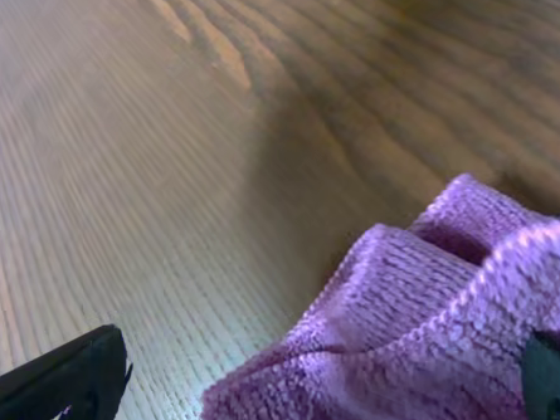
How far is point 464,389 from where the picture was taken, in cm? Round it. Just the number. 9
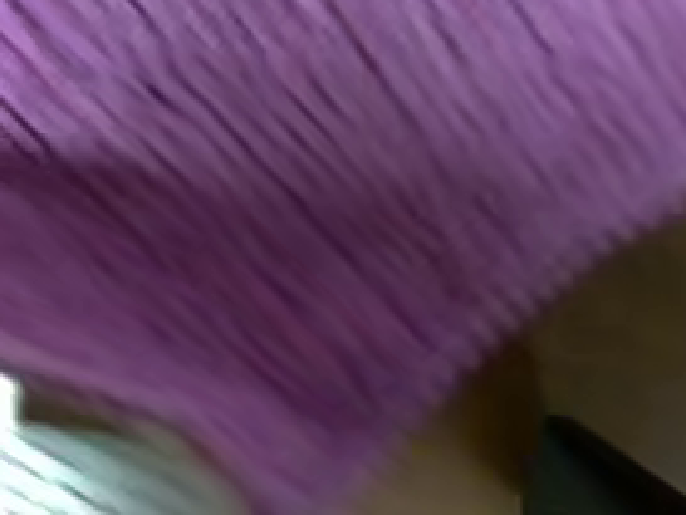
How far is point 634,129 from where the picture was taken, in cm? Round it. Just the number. 9
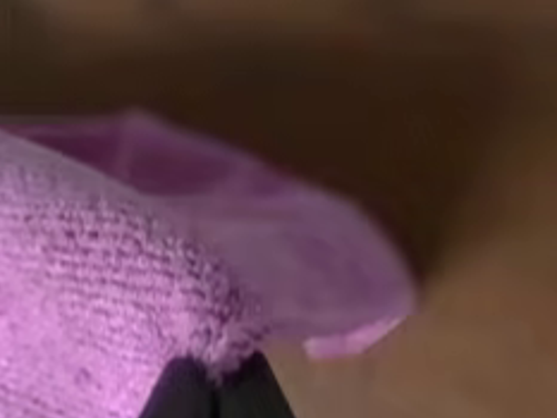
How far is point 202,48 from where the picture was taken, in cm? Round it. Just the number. 35
